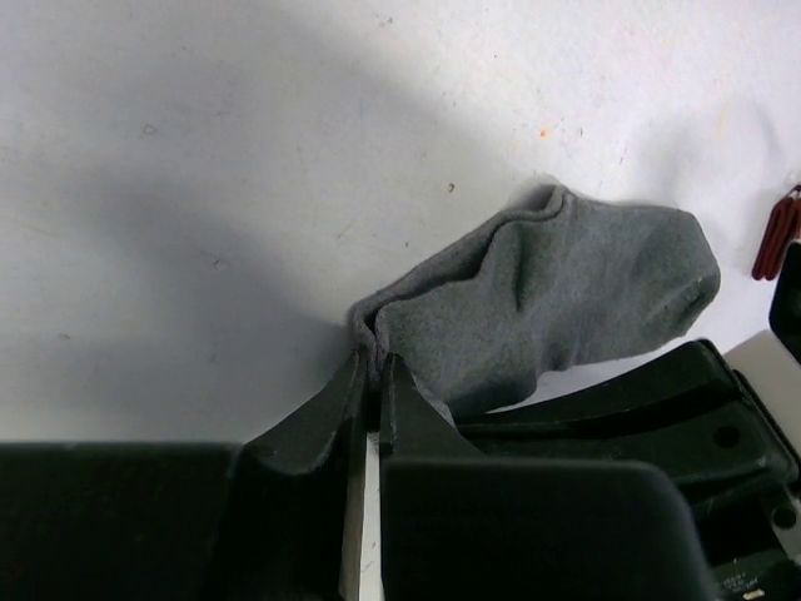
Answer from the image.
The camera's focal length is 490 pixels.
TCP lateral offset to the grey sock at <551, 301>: 7.1 cm right.
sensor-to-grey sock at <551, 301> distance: 21.2 cm.
